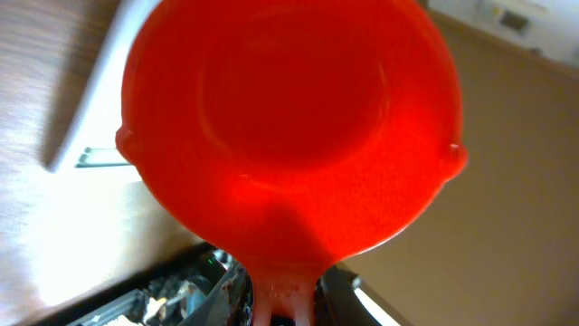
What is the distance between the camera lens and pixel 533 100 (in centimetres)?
74.7

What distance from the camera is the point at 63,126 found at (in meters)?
0.22

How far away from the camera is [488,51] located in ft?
2.59

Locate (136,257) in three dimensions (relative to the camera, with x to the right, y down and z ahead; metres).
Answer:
(-0.220, 0.134, 0.416)

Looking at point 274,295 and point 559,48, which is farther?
point 559,48

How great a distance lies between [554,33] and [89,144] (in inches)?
33.60

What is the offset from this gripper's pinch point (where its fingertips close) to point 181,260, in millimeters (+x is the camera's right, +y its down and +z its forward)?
(-201, 146, 448)

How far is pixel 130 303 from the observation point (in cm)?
46.3

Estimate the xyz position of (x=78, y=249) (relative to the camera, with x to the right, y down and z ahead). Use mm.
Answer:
(-230, 93, 315)

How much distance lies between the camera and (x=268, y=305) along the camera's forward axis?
0.07m

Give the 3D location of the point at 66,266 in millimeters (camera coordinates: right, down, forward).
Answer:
(-245, 113, 318)

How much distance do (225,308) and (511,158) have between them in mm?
911

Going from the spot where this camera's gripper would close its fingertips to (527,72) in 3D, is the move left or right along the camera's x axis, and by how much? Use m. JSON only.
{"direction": "right", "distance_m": 0.619}

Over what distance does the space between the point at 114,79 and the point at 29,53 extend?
0.05m

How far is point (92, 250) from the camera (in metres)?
0.33

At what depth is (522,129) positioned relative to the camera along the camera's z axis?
29.57 inches

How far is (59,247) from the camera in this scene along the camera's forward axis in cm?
29.3

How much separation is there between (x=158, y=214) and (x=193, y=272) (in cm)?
20.0

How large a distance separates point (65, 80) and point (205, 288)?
1.478ft

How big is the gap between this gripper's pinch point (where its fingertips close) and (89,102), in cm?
21.2

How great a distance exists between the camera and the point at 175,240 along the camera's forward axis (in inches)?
18.77

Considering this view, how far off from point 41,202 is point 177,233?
239 mm

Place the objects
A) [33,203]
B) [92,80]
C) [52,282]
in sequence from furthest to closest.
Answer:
[52,282] > [33,203] > [92,80]

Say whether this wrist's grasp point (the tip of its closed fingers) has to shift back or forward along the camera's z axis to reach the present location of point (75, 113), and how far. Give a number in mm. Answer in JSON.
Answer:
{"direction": "forward", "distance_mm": 128}

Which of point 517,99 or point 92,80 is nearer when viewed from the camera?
point 92,80

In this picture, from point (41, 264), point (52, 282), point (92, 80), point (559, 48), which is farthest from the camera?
point (559, 48)
